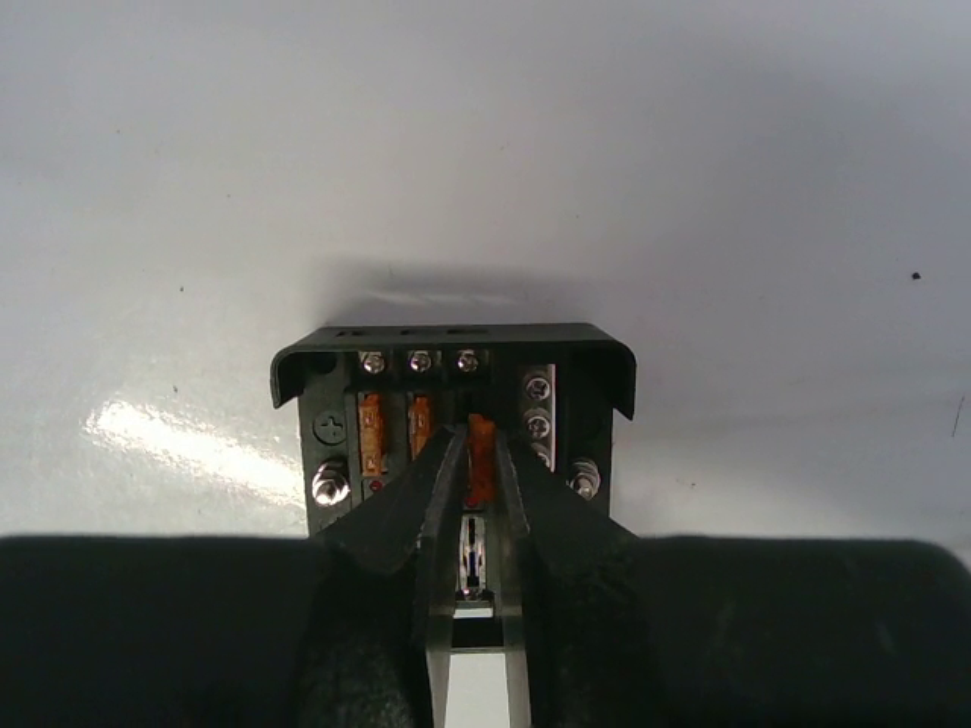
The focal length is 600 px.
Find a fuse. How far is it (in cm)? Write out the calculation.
Pixel: (369, 410)
Endpoints: (369, 395), (373, 475)
Size in the image = √((373 - 369)² + (475 - 395)²) = 80 px
Real size ≈ 2.1 cm
Depth = focal length × real size / size in the image = 600 × 2.1 / 80 = 15.8 cm
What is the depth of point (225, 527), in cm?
18.2
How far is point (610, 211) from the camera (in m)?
0.166
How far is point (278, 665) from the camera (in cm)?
3.6
